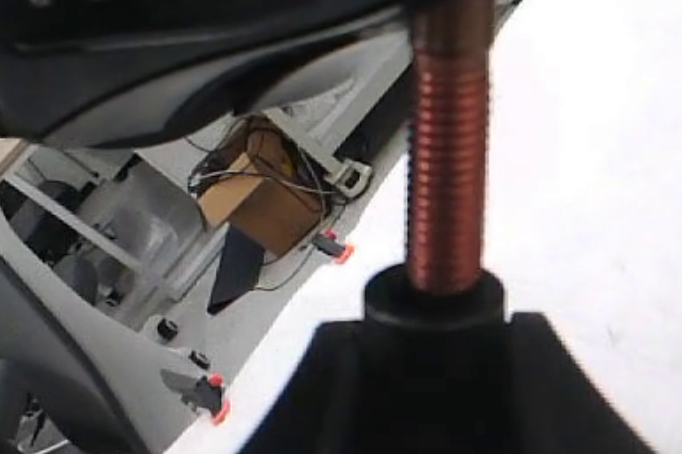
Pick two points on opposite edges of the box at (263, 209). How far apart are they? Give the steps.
Real span ≈ 43.3 cm
Endpoints: (223, 146), (290, 251)
Span in the image = √((290 − 223)² + (251 − 146)²) = 125 px
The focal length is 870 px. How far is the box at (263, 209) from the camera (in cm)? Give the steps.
Distance = focal length × real span / span in the image = 870 × 43.3 / 125 = 301.4 cm
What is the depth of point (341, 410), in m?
0.091
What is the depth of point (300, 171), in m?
2.919
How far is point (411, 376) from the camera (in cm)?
9.9
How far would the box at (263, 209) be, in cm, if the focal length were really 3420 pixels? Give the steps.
Distance = focal length × real span / span in the image = 3420 × 43.3 / 125 = 1184.7 cm
